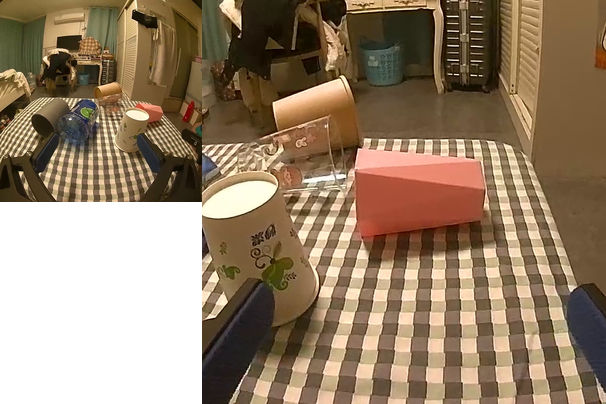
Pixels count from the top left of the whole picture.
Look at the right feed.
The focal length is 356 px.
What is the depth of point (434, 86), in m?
2.47
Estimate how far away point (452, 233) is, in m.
0.28
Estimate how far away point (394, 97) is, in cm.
227.5
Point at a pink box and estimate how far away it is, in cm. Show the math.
Location: (420, 192)
Endpoints: (354, 192), (485, 192)
Size in the image = 485 - 354 = 131 px
True size ≈ 9.6 cm
Distance = focal length × true size / size in the image = 356 × 9.6 / 131 = 26.1 cm
